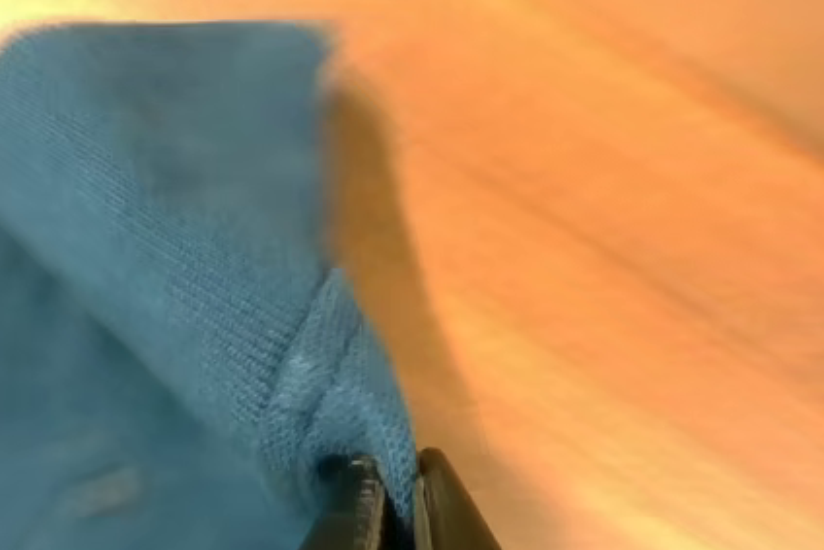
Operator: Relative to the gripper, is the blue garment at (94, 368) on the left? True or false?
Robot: true
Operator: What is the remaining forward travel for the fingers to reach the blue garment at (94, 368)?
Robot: approximately 8.8 centimetres
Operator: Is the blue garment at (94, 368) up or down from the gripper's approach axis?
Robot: down
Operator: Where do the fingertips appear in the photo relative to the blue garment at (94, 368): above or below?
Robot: below
